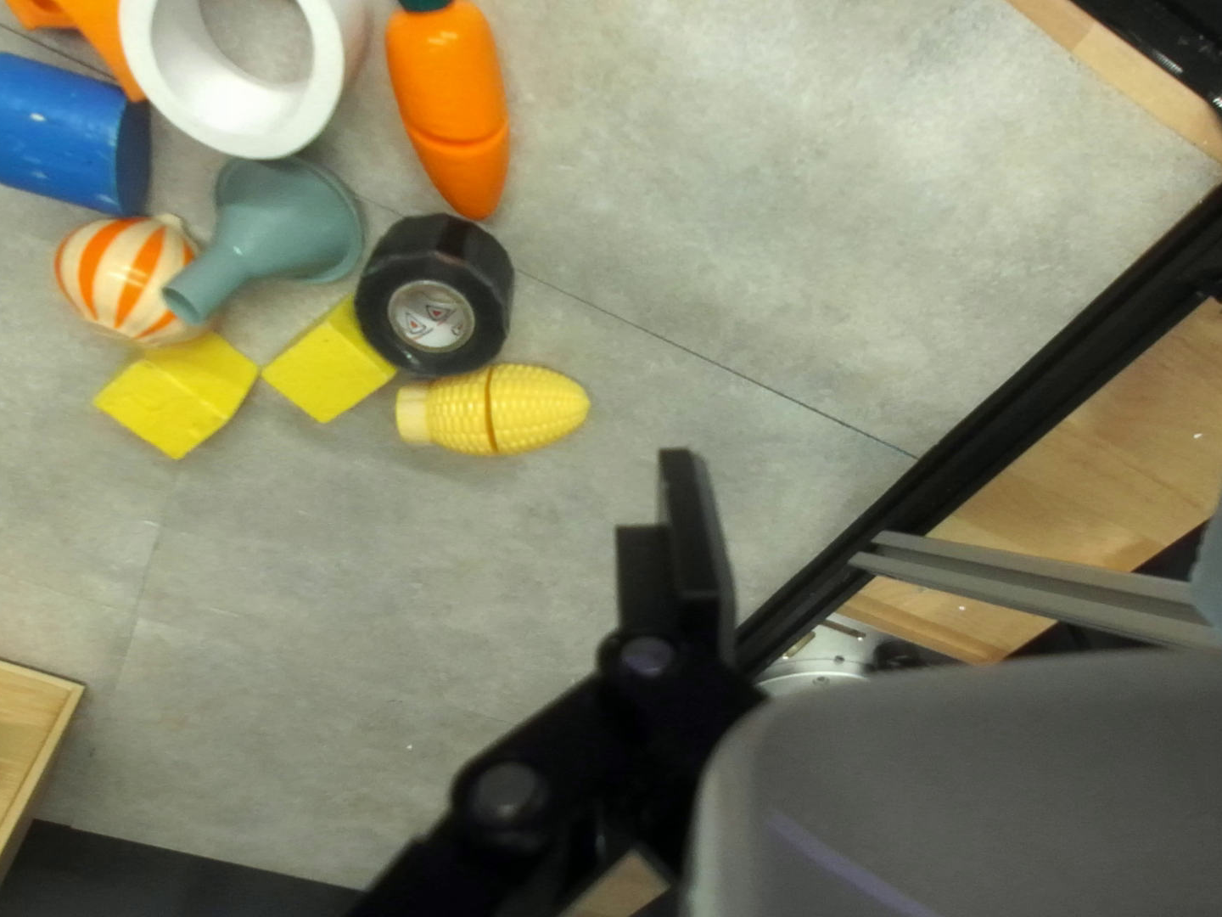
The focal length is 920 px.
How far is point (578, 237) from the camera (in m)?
0.34
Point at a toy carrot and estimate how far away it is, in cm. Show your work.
Pixel: (454, 109)
Opposite edges: (402, 122), (506, 99)
Size in pixels = sqrt((506 - 402)^2 + (122 - 99)^2) = 107 px
Real size: about 3.3 cm
Depth = focal length * real size / size in pixels = 920 * 3.3 / 107 = 28.4 cm
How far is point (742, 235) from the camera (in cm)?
34.2
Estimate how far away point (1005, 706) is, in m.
0.08
